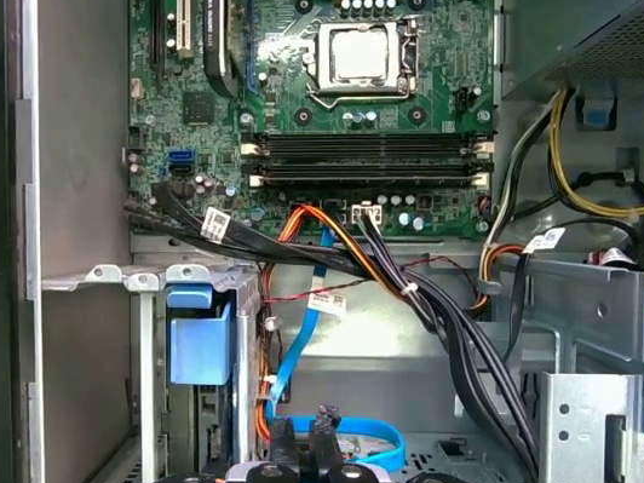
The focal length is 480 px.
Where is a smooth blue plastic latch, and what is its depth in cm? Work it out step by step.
Pixel: (199, 341)
Edges: (200, 318), (200, 384)
Apparent size = 384 - 318 = 66 px
Physical size ~ 2.6 cm
Distance = focal length * physical size / apparent size = 480 * 2.6 / 66 = 18.9 cm
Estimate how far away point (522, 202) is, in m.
0.321
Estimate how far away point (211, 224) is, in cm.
25.7
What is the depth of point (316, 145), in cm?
31.3
